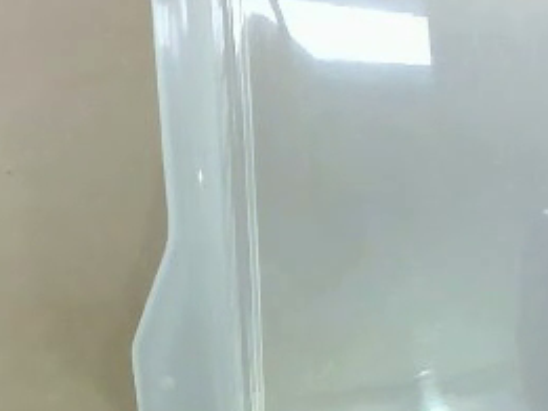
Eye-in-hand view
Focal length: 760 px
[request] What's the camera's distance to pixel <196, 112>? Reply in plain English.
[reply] Looks like 98 millimetres.
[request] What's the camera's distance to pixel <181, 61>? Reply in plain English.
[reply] Looks like 96 millimetres.
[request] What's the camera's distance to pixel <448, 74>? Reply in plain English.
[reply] Looks like 189 millimetres.
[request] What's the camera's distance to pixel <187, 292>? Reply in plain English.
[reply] Looks like 101 millimetres.
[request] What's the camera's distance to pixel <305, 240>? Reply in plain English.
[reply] Looks like 199 millimetres.
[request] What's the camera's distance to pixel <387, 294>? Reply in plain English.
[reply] Looks like 203 millimetres.
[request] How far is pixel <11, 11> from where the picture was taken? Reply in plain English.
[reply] 185 millimetres or so.
